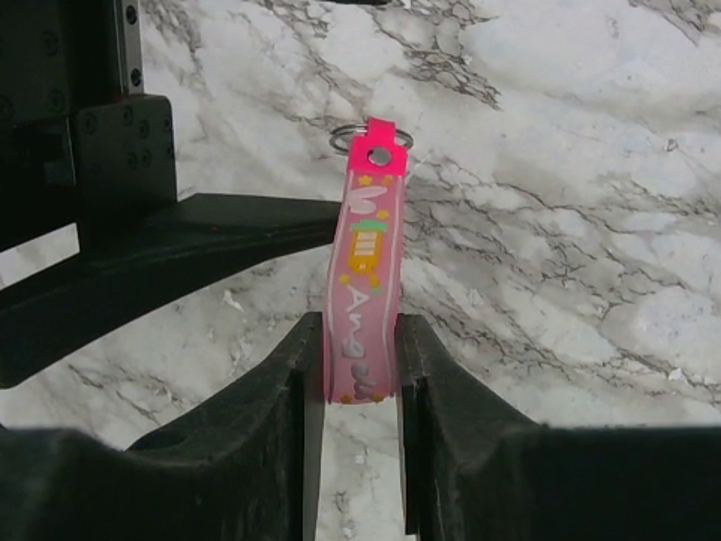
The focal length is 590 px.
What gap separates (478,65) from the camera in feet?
1.174

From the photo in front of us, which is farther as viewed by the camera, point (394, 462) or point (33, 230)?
point (394, 462)

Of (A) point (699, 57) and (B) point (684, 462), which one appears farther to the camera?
(A) point (699, 57)

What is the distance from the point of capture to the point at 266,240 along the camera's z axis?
0.182 m

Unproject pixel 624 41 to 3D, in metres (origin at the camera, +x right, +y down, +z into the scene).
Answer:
(0.158, -0.137, 0.339)

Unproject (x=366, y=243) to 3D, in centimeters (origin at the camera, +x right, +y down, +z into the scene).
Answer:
(0.2, -0.7, 15.2)

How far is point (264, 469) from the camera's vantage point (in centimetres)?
7.0

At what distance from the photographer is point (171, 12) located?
1.328 ft

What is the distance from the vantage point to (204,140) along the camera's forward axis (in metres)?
0.397

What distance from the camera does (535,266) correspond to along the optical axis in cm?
34.8

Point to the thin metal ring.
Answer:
[348,132]

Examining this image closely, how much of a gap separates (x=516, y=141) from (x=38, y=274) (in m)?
0.277

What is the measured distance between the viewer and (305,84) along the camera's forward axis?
382mm

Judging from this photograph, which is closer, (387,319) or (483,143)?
(387,319)

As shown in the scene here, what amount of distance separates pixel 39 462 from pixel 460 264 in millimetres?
334

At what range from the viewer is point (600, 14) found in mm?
343

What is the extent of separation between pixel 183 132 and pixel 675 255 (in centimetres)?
32.1

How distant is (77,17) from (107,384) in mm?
285
